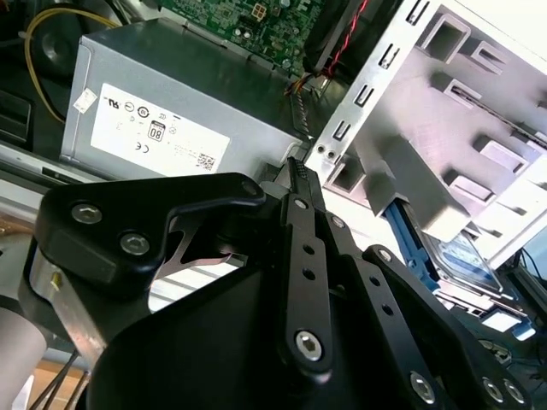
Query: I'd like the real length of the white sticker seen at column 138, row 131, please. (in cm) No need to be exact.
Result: around 8 cm
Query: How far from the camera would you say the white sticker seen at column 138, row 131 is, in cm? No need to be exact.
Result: around 20 cm
